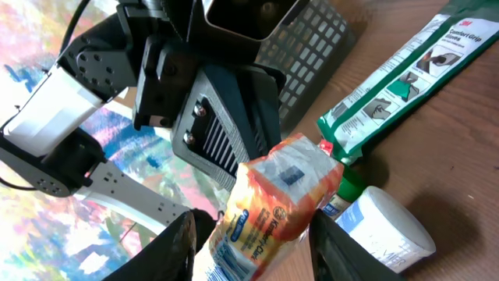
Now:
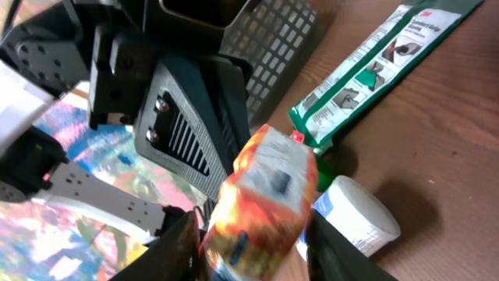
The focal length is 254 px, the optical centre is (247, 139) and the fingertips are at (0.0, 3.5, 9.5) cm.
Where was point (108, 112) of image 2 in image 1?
[151, 115]
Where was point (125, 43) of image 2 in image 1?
[171, 52]
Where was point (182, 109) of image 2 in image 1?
[218, 115]
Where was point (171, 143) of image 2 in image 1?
[205, 146]
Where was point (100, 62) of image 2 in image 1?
[148, 68]
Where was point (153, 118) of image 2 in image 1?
[191, 121]
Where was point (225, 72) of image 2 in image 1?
[260, 82]
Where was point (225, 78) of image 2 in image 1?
[259, 87]
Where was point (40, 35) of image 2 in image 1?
[96, 45]
